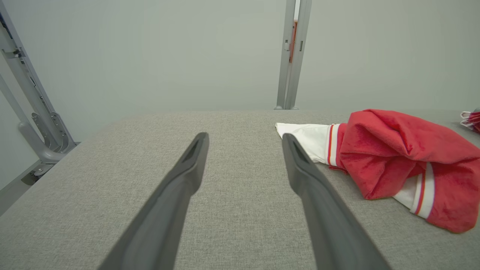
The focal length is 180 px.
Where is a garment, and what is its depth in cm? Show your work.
Pixel: (410, 162)
Edge pixels: (366, 198), (399, 113)
Size in pixels = sqrt((399 - 366)^2 + (198 - 113)^2) = 91 px
Actual size ≈ 11.4 cm
Depth = focal length * actual size / size in pixels = 180 * 11.4 / 91 = 22.5 cm
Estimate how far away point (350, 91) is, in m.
0.757
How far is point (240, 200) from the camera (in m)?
0.238
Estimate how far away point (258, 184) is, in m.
0.257
